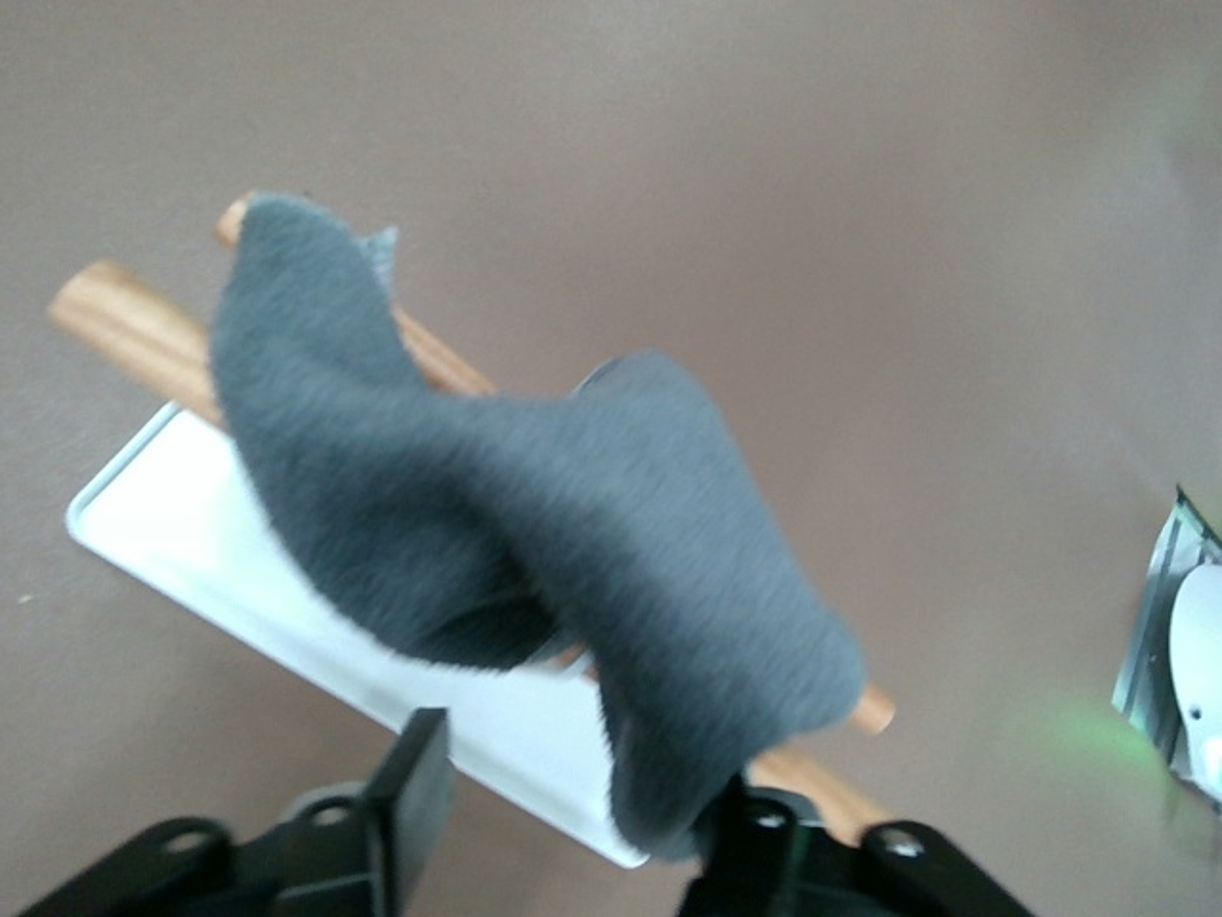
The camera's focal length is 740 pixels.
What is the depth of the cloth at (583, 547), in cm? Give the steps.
Real size ~ 12.3 cm
Edges: (233, 270), (812, 729)
Size in the image = sqrt((812 - 233)**2 + (729 - 270)**2) = 739 px
Distance from the camera = focal length * real size / size in the image = 740 * 12.3 / 739 = 12.3 cm
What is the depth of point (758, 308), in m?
0.38
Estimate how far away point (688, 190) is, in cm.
36.7
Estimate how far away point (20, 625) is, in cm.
21.4
